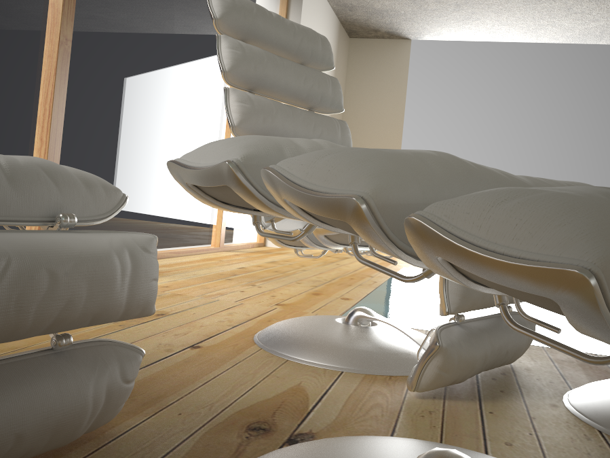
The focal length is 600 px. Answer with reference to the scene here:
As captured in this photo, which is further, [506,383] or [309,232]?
[506,383]

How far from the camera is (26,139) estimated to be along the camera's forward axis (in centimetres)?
230

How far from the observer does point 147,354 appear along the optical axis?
1.37 meters

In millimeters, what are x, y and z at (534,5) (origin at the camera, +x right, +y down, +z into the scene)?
(2144, -2083, 5515)

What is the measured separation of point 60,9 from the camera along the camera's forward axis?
2.38 m

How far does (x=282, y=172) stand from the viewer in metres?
0.48

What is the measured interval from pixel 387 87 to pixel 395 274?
680 centimetres

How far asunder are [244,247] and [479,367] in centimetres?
351

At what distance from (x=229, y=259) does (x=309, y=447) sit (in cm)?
300

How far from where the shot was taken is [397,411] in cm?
114

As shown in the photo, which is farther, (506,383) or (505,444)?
(506,383)

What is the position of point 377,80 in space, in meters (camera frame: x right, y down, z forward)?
(0.86, -1.76, 7.06)

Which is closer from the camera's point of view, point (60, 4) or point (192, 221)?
point (60, 4)

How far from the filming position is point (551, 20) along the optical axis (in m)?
5.85

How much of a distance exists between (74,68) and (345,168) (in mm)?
2399

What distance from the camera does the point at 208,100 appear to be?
3.85 meters

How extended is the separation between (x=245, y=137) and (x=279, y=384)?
0.78 m

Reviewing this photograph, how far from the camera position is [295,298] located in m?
2.41

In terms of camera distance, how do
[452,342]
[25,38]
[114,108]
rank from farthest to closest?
[114,108] > [25,38] > [452,342]

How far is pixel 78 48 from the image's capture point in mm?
2535

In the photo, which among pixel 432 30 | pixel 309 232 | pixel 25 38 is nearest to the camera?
pixel 309 232

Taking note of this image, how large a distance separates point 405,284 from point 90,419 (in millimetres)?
2625

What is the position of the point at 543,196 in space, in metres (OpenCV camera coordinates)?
(0.14, -0.02, 0.34)
